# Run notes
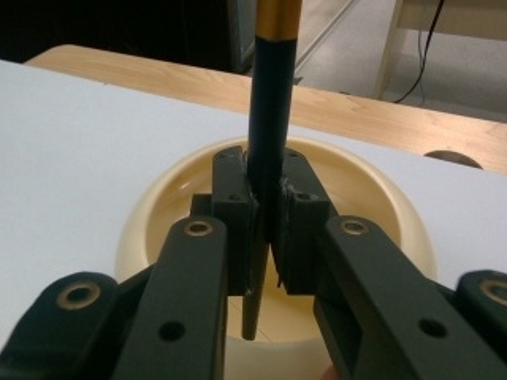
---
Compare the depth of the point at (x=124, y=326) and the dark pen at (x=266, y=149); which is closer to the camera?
the point at (x=124, y=326)
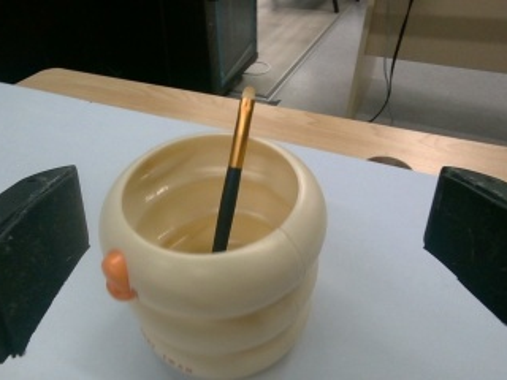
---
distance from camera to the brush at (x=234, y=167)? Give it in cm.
17.2 cm
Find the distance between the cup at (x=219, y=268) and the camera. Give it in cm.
12.2 cm
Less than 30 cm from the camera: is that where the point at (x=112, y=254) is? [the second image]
yep
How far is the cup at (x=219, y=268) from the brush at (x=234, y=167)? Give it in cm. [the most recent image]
6.4 cm
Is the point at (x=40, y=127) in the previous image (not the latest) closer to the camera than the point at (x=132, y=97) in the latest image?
yep
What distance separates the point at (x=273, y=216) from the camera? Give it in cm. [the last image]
19.2 cm
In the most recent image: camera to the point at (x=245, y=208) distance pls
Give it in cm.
20.9 cm
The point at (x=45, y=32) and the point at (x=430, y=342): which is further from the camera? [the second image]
the point at (x=45, y=32)
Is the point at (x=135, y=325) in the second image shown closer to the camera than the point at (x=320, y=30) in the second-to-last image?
yep
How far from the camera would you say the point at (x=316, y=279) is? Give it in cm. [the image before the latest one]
8.6 cm
